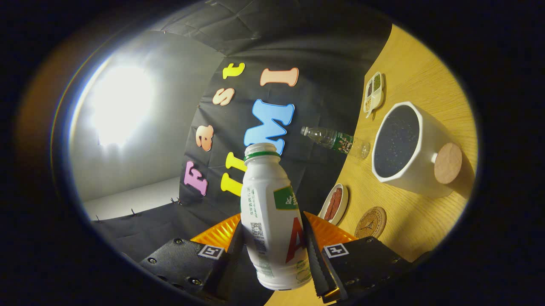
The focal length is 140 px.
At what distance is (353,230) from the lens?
204 millimetres

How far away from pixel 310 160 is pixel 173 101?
1931 millimetres

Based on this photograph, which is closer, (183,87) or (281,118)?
(281,118)

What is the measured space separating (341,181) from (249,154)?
0.455m

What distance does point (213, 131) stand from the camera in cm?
94.0

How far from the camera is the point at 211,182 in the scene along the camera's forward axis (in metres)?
0.947

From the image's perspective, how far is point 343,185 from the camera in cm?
35.5

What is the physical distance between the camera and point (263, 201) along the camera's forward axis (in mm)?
101

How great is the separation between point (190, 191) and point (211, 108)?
2.757 ft

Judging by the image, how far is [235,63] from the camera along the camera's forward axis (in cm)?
86.0

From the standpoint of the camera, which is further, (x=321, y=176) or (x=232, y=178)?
(x=232, y=178)

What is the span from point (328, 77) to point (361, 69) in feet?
0.744

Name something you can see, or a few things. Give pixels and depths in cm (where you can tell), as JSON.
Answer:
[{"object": "clear plastic water bottle", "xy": [337, 140]}, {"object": "small divided tray", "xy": [374, 92], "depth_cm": 31.1}, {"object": "wooden table", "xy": [425, 80]}, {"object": "white juice bottle", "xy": [272, 216], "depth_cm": 9.7}, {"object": "white cup", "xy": [408, 144]}, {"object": "round cork coaster", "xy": [371, 222], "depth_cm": 16.4}]

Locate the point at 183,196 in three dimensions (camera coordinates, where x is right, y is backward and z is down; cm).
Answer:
(-90.1, -107.4, 41.3)

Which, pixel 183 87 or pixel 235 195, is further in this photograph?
pixel 183 87

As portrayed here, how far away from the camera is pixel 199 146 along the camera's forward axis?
39.86 inches

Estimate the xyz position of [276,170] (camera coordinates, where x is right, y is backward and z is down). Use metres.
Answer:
(-0.001, -0.118, 0.011)

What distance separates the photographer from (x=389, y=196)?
15.2 cm
